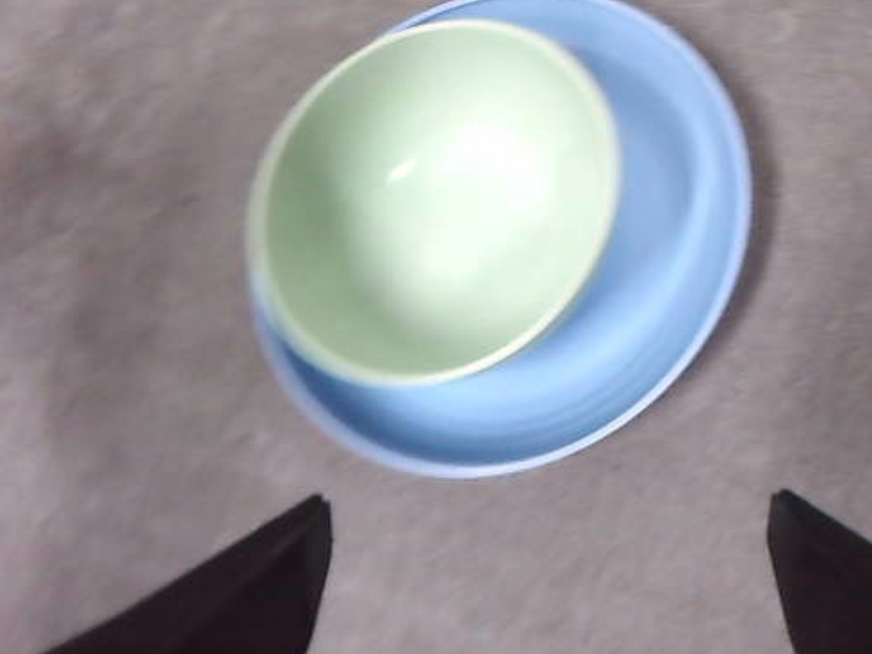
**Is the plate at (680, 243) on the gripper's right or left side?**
right

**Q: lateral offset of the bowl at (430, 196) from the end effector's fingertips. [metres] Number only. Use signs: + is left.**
0.052

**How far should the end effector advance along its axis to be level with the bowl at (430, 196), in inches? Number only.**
9.7

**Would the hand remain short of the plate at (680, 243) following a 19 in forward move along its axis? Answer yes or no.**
No.

